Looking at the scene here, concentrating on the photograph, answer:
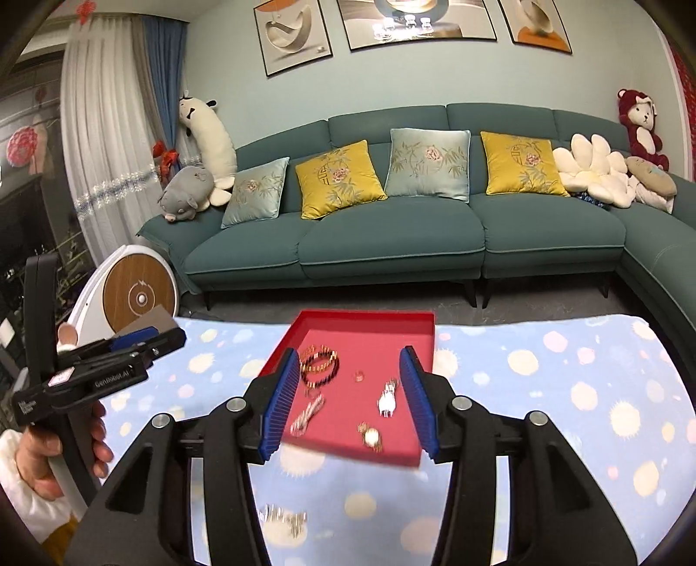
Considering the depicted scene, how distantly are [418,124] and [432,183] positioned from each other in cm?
44.4

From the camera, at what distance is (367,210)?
1.14m

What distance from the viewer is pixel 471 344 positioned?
0.39 metres

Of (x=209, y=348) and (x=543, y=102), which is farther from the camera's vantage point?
(x=543, y=102)

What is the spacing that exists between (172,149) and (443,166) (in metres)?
1.78

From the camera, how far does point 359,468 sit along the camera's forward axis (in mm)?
258

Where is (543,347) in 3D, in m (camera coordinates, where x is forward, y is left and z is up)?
(0.336, -0.314, -0.104)

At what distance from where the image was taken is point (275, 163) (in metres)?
1.42

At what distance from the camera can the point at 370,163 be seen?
4.267 ft

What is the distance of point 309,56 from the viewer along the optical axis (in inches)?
50.65

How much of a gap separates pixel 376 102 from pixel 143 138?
5.078 feet

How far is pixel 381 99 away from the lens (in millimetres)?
1348

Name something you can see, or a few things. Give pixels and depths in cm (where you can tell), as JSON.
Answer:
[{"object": "gold watch", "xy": [371, 436], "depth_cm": 28.0}, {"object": "dark bead bracelet", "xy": [320, 366]}, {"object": "silver chain", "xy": [283, 518]}, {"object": "red tray", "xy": [374, 320], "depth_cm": 44.9}]

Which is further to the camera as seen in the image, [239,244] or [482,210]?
[239,244]

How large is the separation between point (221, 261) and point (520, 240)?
1242 mm

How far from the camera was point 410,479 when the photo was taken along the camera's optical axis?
0.762 feet

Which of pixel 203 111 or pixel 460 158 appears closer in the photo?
pixel 460 158

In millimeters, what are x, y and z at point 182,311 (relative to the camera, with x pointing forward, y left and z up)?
(1324, 956, -166)
